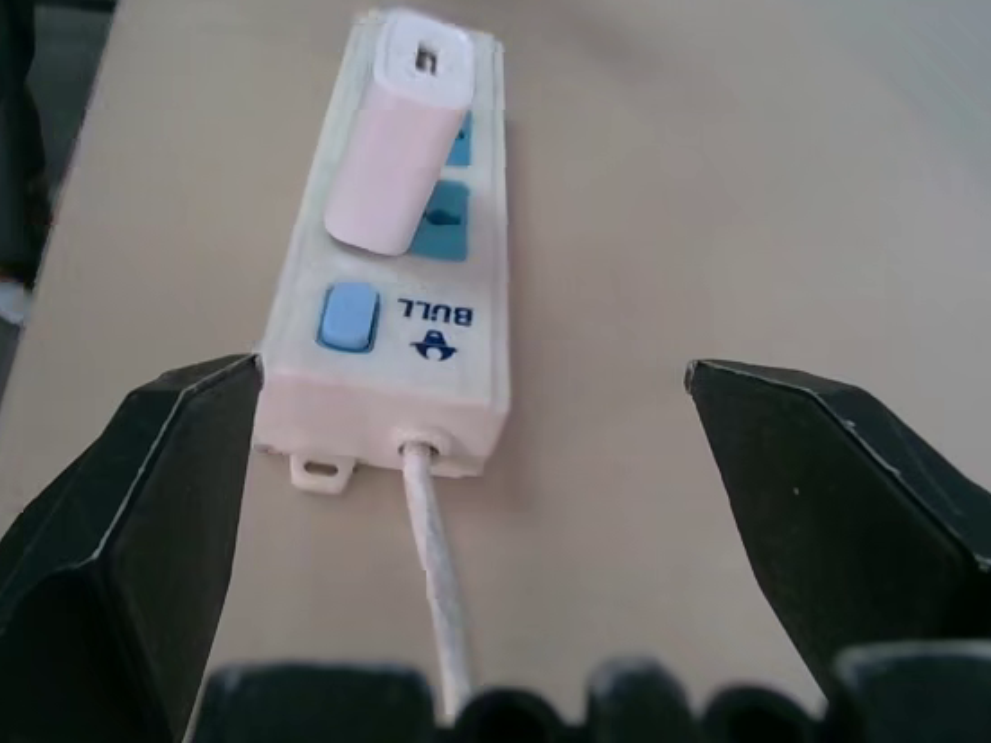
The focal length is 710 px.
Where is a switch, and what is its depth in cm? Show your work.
Location: (349, 317)
Endpoints: (323, 312), (376, 321)
Size in pixels = √((376 - 323)² + (321 - 312)²) = 54 px
Actual size ≈ 1.3 cm
Depth = focal length × actual size / size in pixels = 710 × 1.3 / 54 = 17.1 cm
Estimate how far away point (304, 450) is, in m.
0.17
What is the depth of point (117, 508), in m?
0.06
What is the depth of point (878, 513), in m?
0.07
